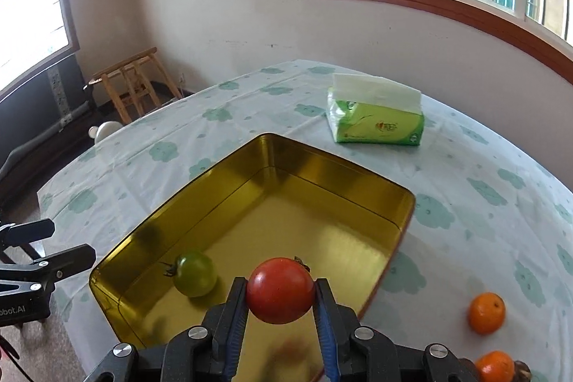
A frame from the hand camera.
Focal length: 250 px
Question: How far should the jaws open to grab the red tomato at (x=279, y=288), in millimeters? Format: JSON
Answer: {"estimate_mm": 30}

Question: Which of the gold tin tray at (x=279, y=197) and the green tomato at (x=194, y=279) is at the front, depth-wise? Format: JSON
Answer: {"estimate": "green tomato"}

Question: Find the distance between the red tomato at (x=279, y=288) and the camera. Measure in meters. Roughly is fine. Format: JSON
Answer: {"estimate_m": 0.10}

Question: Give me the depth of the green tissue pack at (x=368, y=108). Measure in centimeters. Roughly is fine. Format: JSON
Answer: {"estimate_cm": 30}

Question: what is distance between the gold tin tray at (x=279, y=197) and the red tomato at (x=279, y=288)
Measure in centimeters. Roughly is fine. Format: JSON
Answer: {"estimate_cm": 17}

